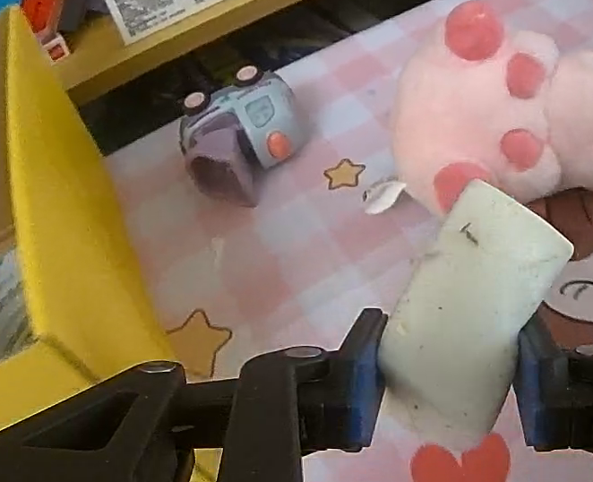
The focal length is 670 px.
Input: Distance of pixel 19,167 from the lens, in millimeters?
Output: 196 mm
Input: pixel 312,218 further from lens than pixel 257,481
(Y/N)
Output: Y
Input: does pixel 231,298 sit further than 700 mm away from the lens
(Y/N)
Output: N
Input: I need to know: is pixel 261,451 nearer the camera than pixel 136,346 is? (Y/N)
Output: Y
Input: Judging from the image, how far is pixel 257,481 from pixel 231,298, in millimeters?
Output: 225 mm
